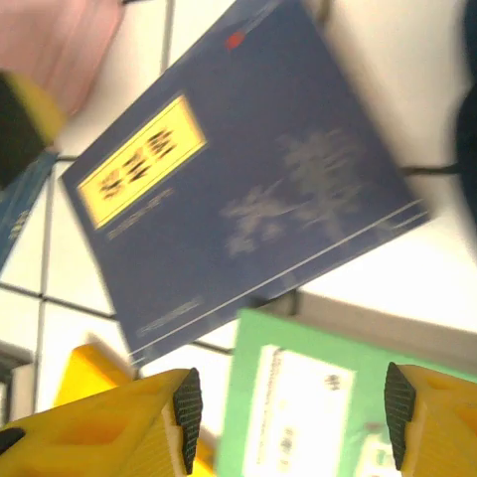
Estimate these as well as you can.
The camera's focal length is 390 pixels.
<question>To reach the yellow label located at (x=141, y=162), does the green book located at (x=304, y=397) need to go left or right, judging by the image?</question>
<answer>left</answer>
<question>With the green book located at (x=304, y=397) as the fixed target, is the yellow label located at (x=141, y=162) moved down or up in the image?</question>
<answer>down</answer>
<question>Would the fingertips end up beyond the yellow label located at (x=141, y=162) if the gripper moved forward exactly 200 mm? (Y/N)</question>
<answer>Y</answer>
